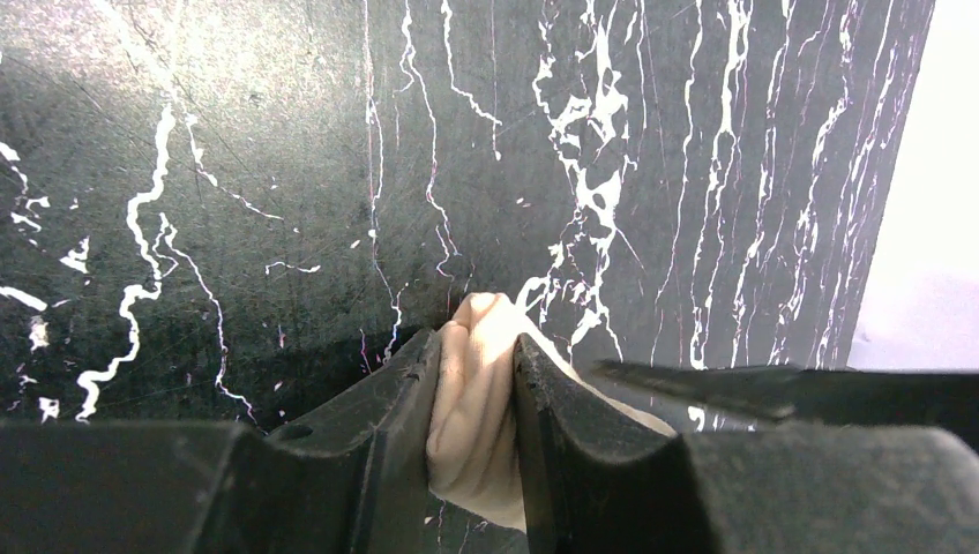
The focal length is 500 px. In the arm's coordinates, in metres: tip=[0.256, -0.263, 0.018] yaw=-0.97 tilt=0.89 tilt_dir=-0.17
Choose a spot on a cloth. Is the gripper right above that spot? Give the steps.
Cloth: pixel (470, 449)
Going straight down, the gripper lands at: (452, 331)
Error right in the picture ≈ -0.023 m (as if seen from straight overhead; perspective puts the point's pixel right of the landing spot)
Error up in the picture ≈ -0.014 m
Picture right, in the arm's axes = (cos(yaw), sin(yaw)) = (cos(-0.97), sin(-0.97)) = (0.565, -0.825)
Picture up, in the arm's axes = (-sin(yaw), cos(yaw)) = (0.825, 0.565)
Move = error right × picture right + error up × picture up = -0.023 × (0.565, -0.825) + (-0.014) × (0.825, 0.565) = (-0.025, 0.011) m
Target = tip + move = (0.256, -0.263) + (-0.025, 0.011) = (0.231, -0.252) m
Distance to move = √((-0.025)² + 0.011²) = 0.027 m
Lined up (within 0.02 m)? 0.027 ≥ 0.02, so no
